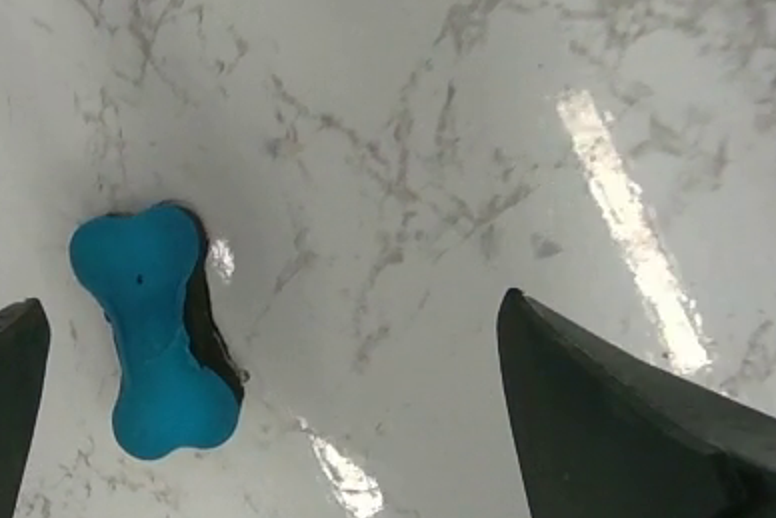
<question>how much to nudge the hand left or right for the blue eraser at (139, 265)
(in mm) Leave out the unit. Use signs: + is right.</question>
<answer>-36</answer>
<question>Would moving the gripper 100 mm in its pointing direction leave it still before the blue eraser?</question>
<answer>nope</answer>
